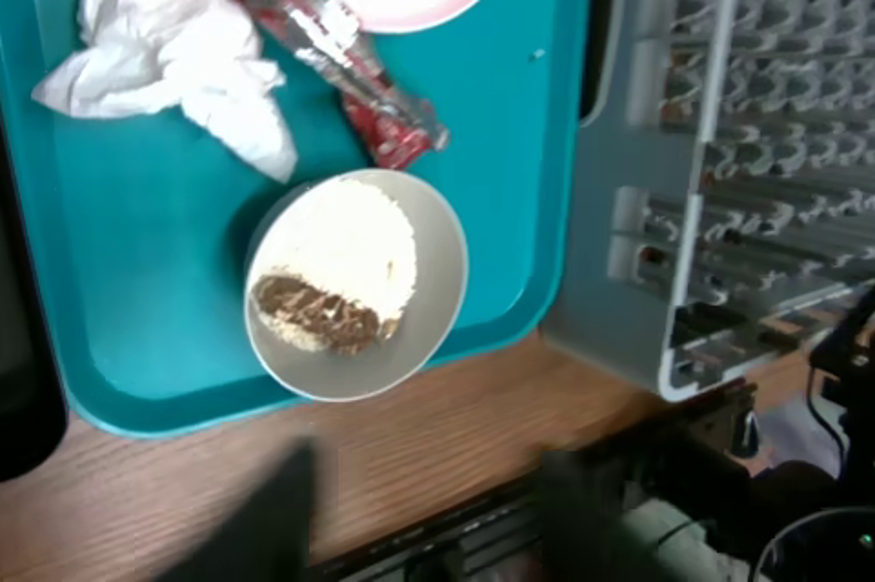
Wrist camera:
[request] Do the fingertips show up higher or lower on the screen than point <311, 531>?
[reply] Higher
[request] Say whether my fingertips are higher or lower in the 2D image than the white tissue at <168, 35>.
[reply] Lower
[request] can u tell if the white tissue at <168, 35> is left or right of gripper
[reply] Left
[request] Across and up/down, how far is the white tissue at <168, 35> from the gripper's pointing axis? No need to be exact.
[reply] 9 centimeters left, then 5 centimeters up
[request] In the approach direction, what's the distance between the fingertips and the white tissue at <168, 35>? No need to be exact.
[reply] 16 centimeters
